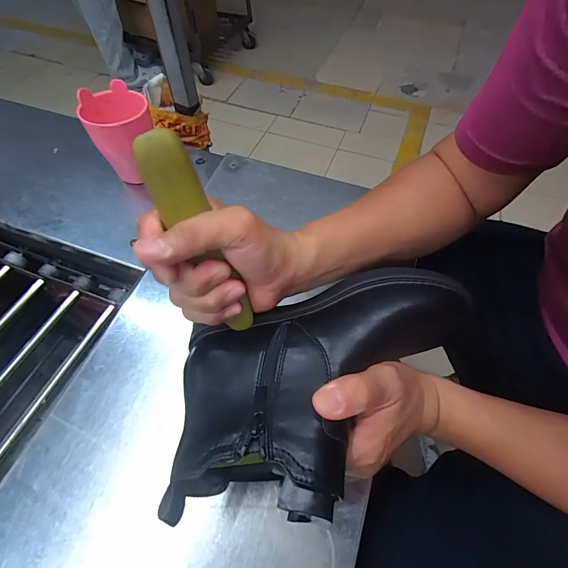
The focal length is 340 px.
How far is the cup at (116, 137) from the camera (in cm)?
45.3
